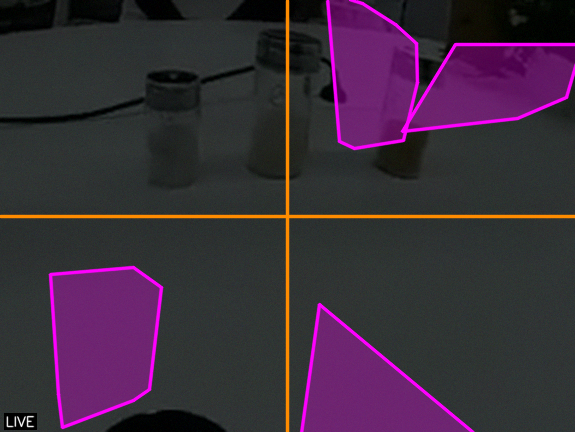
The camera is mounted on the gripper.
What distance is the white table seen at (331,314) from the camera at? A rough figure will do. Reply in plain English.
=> Close to 28 cm.
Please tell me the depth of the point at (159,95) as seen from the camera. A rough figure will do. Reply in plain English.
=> Somewhere near 34 cm.
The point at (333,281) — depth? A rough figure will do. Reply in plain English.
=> The depth is 31 cm.
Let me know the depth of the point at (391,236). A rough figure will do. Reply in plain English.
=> Around 37 cm.
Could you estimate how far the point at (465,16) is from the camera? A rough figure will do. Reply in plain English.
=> The depth is 107 cm.
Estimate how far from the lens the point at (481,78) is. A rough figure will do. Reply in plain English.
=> Estimated at 103 cm.
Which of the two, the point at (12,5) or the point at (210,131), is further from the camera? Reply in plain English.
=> Looks like the point at (12,5).
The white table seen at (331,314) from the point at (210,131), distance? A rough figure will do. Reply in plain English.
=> Around 27 cm, point to point.
